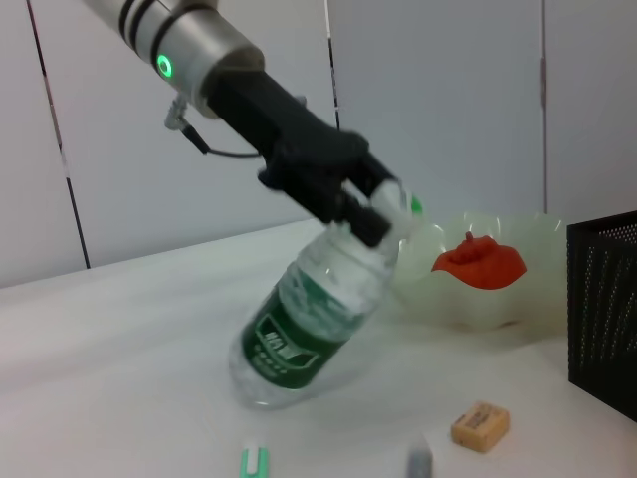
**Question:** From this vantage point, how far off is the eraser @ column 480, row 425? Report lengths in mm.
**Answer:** Around 351 mm

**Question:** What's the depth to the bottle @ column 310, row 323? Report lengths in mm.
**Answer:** Around 364 mm

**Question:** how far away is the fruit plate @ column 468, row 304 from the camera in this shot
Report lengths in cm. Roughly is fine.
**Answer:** Around 47 cm

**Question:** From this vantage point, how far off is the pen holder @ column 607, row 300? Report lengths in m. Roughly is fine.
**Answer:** Around 0.36 m

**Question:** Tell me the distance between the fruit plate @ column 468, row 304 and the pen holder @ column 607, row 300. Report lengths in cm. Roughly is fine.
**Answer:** Around 13 cm

